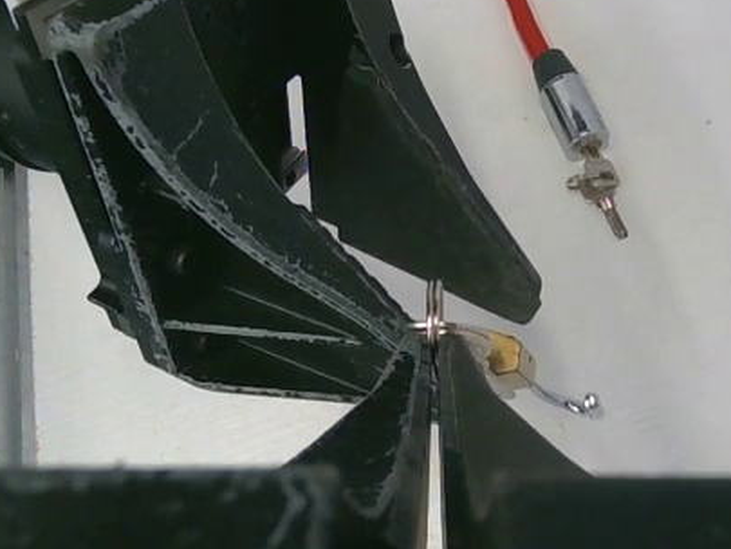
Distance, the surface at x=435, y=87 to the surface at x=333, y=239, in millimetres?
Approximately 276 mm.
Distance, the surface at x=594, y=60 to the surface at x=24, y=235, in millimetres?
Approximately 358 mm.
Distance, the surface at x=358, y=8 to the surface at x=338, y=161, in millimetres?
Approximately 44 mm.
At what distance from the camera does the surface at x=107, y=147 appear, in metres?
Approximately 0.143 m.
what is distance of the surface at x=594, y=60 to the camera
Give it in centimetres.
Maybe 39.0 cm.
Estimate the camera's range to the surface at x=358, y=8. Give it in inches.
Its depth is about 6.6 in.
